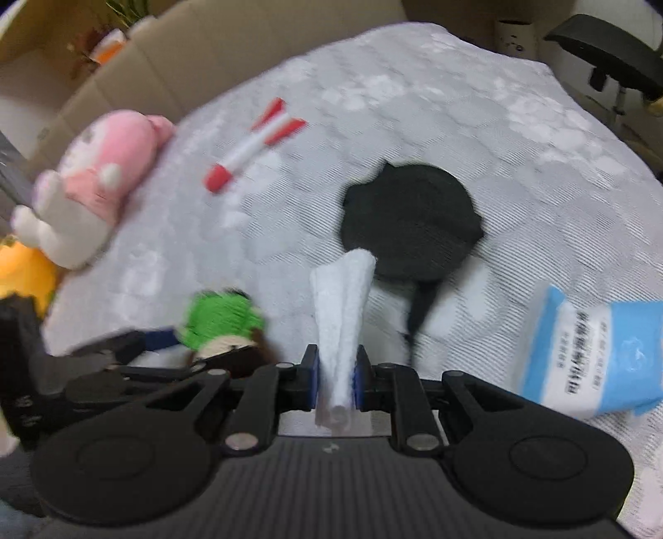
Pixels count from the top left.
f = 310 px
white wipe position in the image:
[342, 315]
